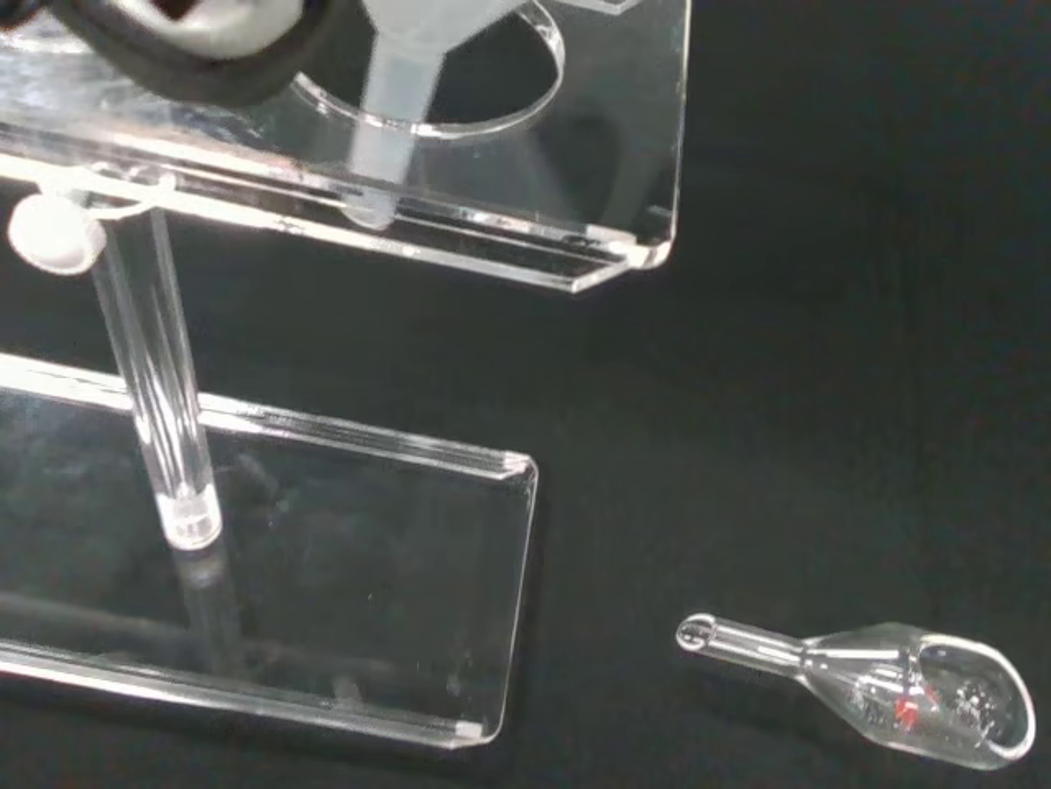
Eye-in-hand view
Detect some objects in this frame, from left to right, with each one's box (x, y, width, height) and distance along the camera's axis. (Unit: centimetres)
clear acrylic rack: [0, 0, 690, 748]; 29.9 cm
translucent plastic funnel: [677, 615, 359, 154]; 29.6 cm

